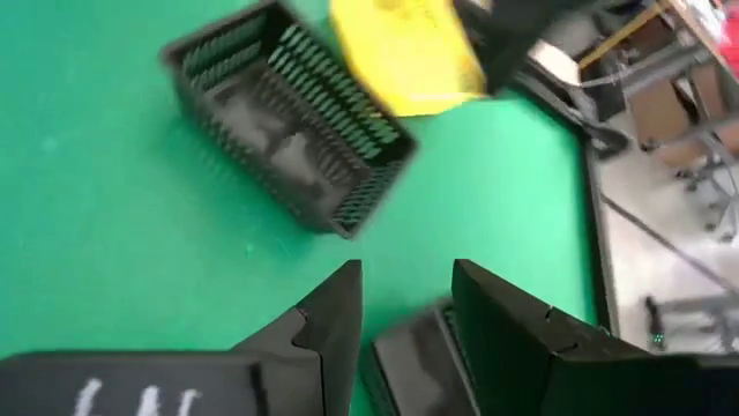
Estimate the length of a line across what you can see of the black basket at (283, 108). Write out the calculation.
Real size ≈ 15.2 cm
Edge pixels: (205, 28), (378, 201)
Size in pixels = √((378 - 205)² + (201 - 28)²) = 245 px
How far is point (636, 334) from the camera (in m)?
2.18
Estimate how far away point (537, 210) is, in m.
0.44
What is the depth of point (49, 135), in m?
0.20
